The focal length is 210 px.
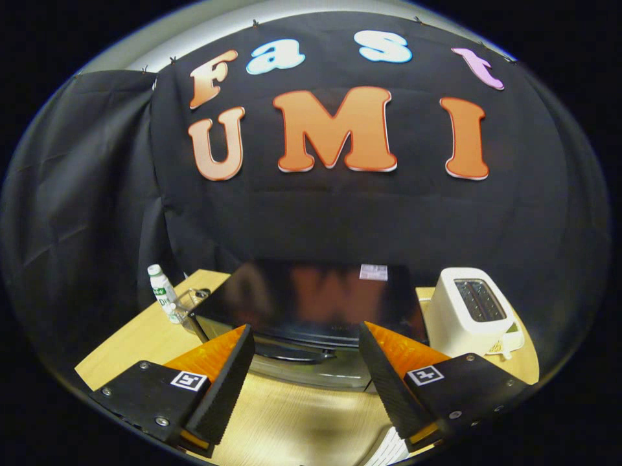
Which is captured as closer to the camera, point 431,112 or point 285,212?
point 431,112

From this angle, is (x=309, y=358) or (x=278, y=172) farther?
(x=278, y=172)

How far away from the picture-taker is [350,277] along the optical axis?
1.033 ft

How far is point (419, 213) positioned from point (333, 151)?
308mm

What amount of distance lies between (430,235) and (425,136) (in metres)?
0.322

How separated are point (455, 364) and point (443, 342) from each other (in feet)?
1.044

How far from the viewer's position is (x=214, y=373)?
73mm

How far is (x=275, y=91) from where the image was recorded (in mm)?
508

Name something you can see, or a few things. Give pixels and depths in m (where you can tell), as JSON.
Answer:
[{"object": "black glossy toaster oven", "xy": [308, 301], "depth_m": 0.264}, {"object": "pale wooden worktop", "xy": [295, 414]}, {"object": "small white plastic bottle", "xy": [161, 291], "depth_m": 0.358}, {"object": "white two-slot pop-up toaster", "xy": [473, 311]}, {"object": "small white sticker", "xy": [374, 272]}, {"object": "dark bar-shaped door handle", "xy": [292, 353], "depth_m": 0.194}]

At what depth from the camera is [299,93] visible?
1.607 ft

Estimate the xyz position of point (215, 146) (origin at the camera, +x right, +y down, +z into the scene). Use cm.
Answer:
(-33.6, -35.9, 64.6)

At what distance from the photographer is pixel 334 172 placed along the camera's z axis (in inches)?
22.51

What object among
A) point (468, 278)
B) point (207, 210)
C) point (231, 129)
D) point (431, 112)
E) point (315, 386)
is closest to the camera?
point (315, 386)

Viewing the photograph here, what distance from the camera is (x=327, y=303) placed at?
258 millimetres

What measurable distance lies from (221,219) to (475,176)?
34.74 inches

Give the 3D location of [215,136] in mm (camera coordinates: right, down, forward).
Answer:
(-334, -399, 630)

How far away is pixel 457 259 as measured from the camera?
21.49 inches

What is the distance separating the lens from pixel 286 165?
604 millimetres
